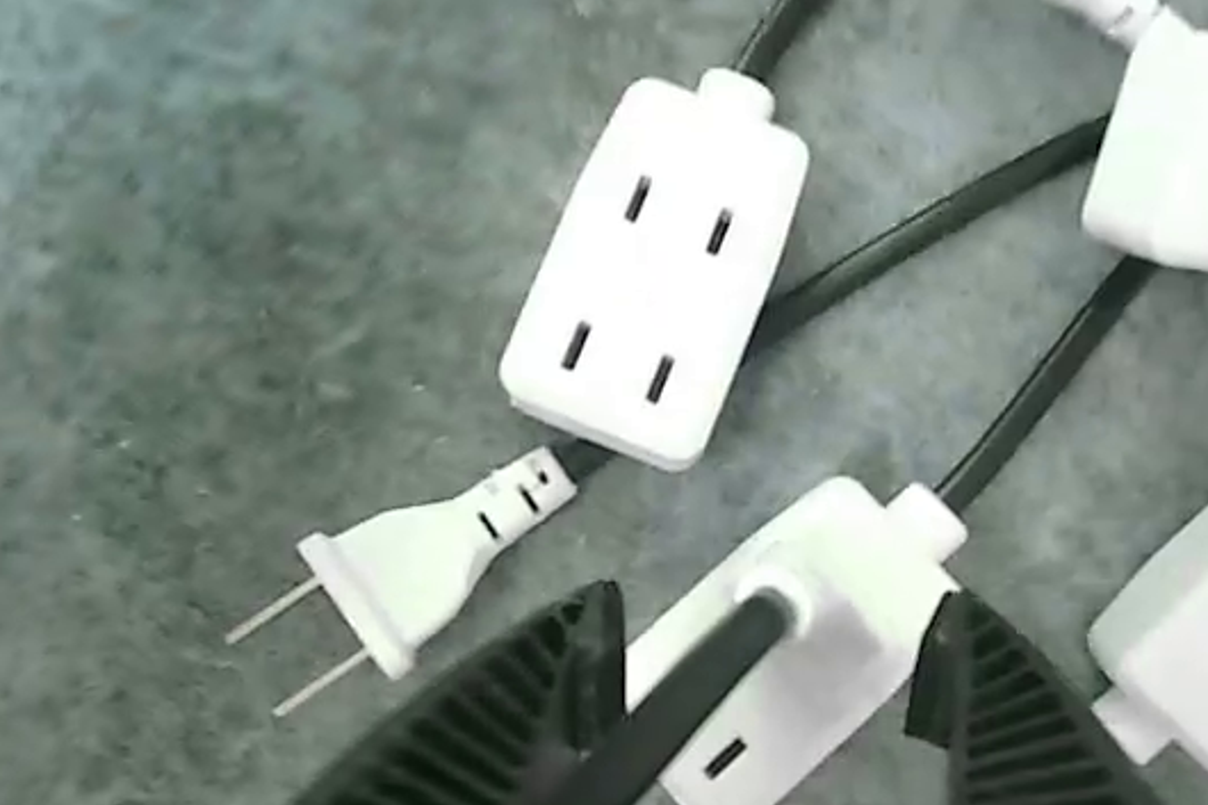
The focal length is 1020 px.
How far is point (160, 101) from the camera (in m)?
0.15
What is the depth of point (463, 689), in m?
0.11
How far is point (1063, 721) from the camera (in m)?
0.10
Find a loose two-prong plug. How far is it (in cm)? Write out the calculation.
Location: (418, 571)
Edges: (386, 511), (434, 634)
Apparent size = sqrt((434 - 386)**2 + (634 - 511)**2) = 132 px
True size ~ 1.9 cm
Distance from the camera = focal length * true size / apparent size = 1020 * 1.9 / 132 = 14.7 cm
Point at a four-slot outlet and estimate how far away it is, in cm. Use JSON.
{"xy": [653, 270], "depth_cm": 13.9}
